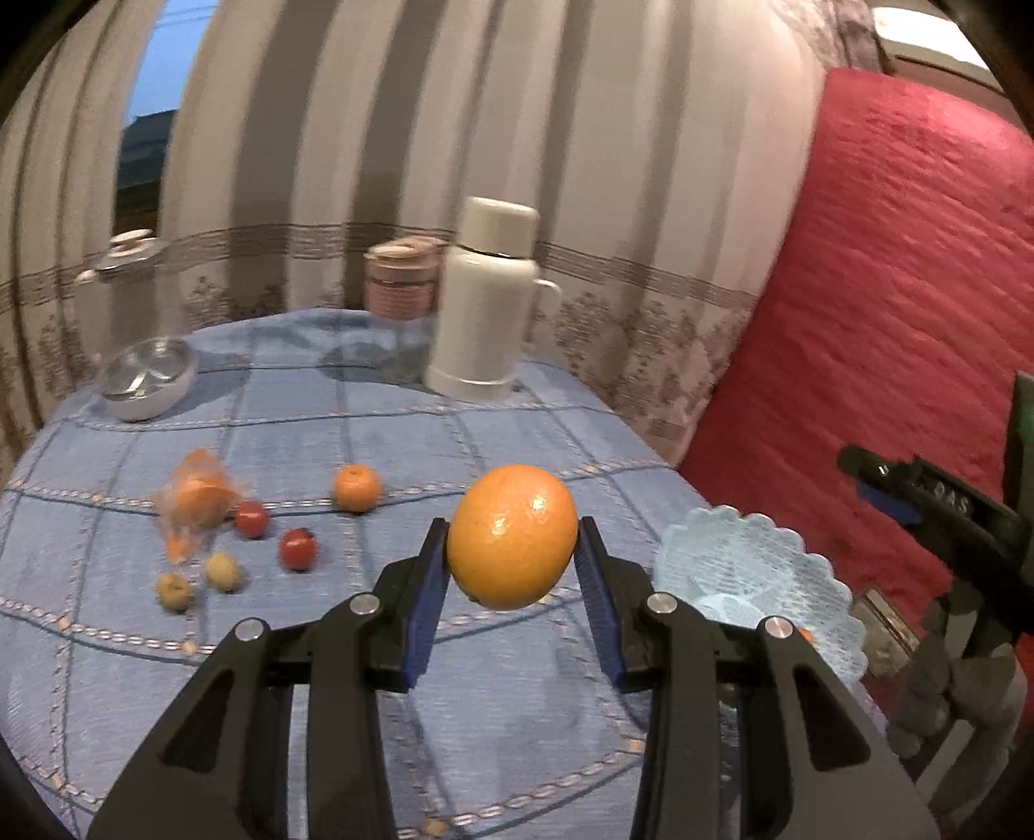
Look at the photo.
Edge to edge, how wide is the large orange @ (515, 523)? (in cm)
Just about 3.5 cm.
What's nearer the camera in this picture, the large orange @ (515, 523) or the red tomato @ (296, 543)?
The large orange sits closer.
